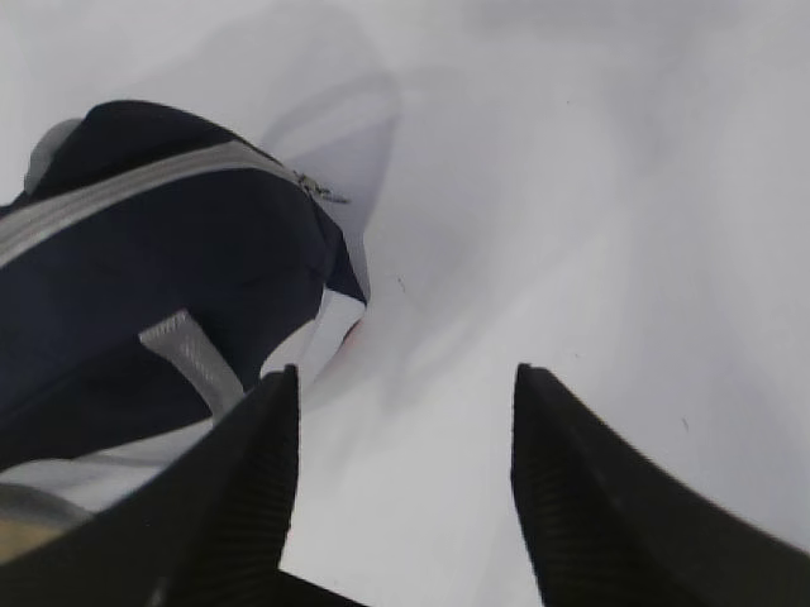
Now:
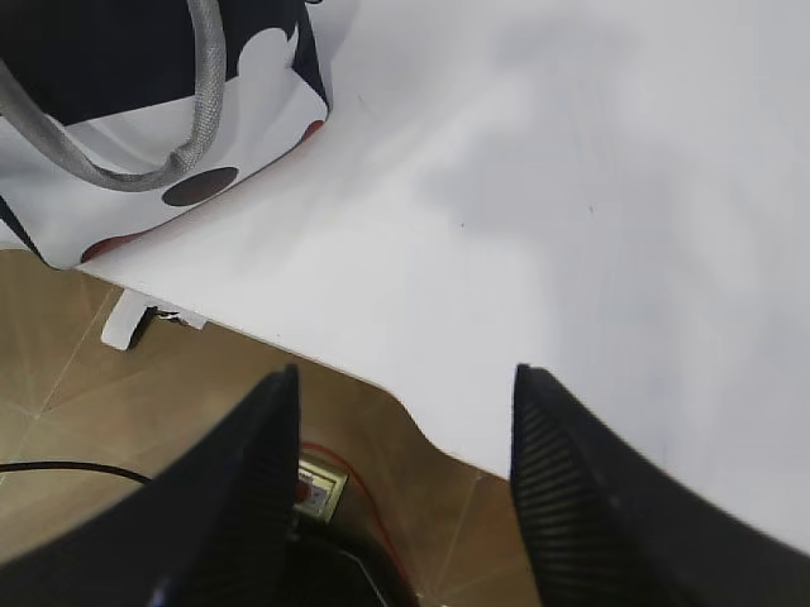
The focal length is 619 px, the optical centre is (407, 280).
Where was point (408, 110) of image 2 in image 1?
[457, 296]
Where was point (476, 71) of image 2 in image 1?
[534, 242]
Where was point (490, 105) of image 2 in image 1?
[553, 287]
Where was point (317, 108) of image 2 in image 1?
[352, 311]
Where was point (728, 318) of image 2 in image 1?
out of view
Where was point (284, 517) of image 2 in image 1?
on the gripper
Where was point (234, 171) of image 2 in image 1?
hidden
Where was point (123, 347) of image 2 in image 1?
hidden
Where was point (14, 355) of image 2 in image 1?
hidden
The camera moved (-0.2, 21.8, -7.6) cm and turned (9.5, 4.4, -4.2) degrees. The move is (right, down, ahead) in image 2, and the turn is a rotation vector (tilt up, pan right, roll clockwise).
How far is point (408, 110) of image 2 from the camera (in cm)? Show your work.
Match in image 1: (457, 296)
Lens distortion: small
With the camera's turn undone = (457, 296) rotated by (-9.5, -4.4, 4.2) degrees = (405, 402)
Shift in y = 402 - 110 = 292 px
Pixels from centre = 402 - 280 = 122 px
Depth = (focal length * move down - pixels from centre * move ahead) / shift = (619 * 21.8 - 122 * (-7.6)) / 292 = (13494.2 - (-927.2)) / 292 = 14421.4 / 292 = 49.4 cm
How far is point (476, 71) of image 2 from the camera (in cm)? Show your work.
Match in image 1: (534, 242)
Lens distortion: small
With the camera's turn undone = (534, 242) rotated by (-9.5, -4.4, 4.2) degrees = (484, 352)
Shift in y = 352 - 71 = 281 px
Pixels from centre = 352 - 280 = 72 px
Depth = (focal length * move down - pixels from centre * move ahead) / shift = (619 * 21.8 - 72 * (-7.6)) / 281 = (13494.2 - (-547.2)) / 281 = 14041.4 / 281 = 50.0 cm
